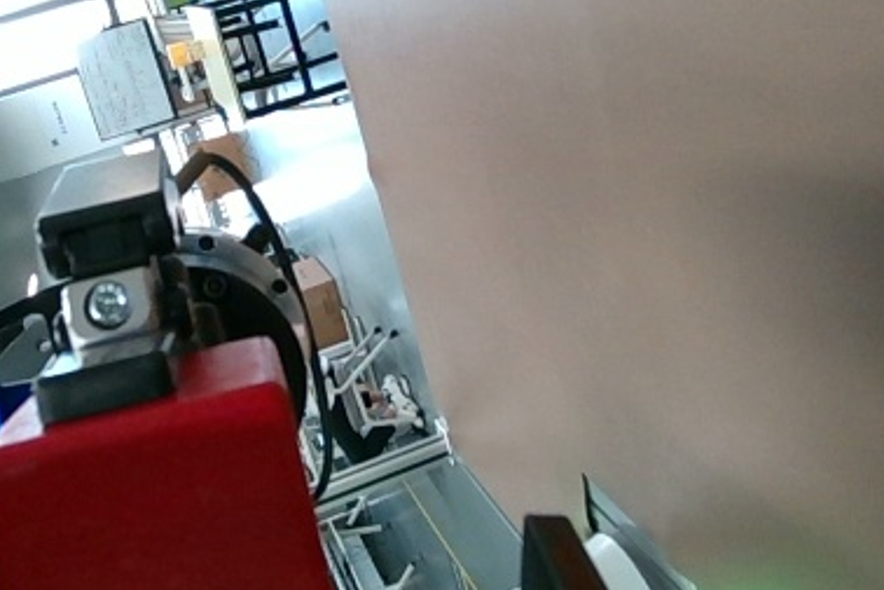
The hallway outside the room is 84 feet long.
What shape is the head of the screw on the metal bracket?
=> Round
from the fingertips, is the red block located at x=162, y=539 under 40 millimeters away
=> Yes
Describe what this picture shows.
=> A tilted view of a bright room shows a red object and metal hardware with a black cable on the left, a large plain tan surface on the right, and cardboard boxes, a whiteboard and furniture in the background.
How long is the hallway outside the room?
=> The hallway outside the room is 84 feet long.
